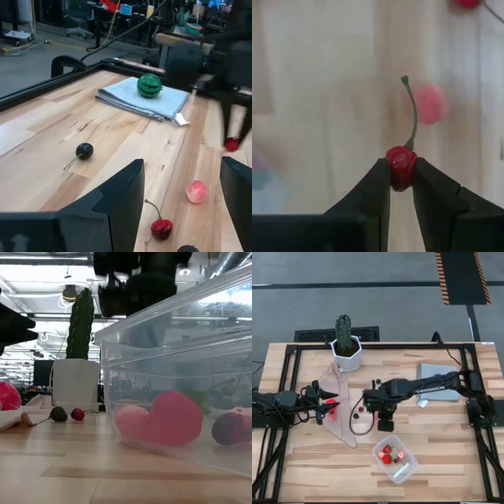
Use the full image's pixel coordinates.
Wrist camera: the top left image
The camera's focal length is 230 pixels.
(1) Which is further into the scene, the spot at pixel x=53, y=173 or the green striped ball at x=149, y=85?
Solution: green striped ball at x=149, y=85
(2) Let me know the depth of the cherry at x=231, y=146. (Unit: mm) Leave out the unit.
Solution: 273
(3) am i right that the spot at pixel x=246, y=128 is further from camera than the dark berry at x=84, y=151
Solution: no
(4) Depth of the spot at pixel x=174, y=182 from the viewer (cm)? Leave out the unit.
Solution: 32.0
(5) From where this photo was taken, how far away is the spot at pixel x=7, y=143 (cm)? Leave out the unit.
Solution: 36.5
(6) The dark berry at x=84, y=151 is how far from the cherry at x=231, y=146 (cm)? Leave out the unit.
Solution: 20.5
